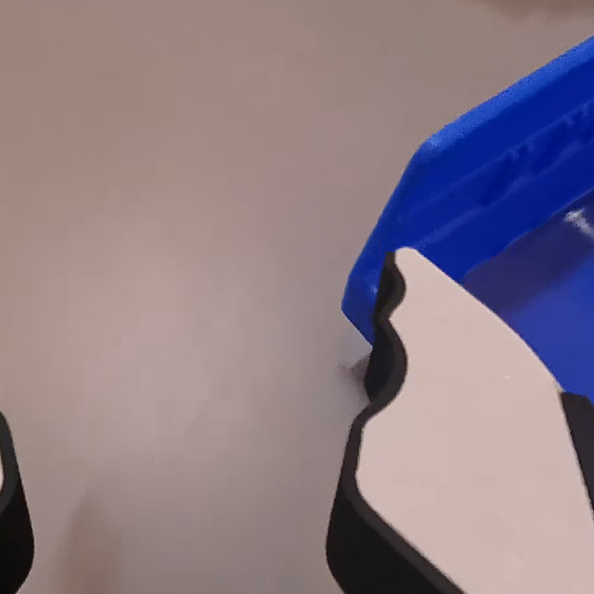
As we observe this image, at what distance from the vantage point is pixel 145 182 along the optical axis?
10.85 inches

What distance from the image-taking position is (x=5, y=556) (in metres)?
0.07

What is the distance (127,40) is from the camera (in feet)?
1.03

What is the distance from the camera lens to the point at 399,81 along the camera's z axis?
316 millimetres

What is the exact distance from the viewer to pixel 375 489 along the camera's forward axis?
0.08m

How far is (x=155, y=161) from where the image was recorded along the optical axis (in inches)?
11.07

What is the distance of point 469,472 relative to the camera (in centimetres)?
8.1

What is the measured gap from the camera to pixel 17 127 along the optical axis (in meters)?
0.28
